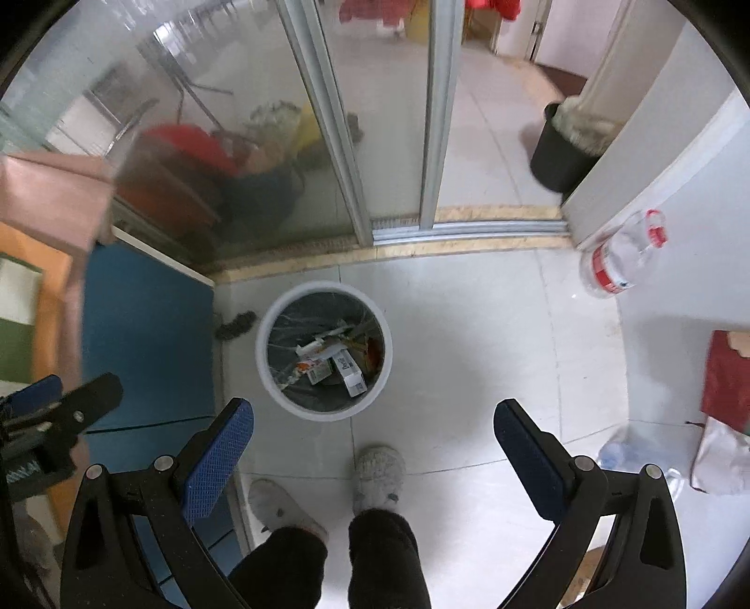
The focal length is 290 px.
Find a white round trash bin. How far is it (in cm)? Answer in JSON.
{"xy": [311, 309], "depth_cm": 59.7}
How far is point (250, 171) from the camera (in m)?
0.472
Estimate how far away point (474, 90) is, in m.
0.945
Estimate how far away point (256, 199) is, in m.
0.568
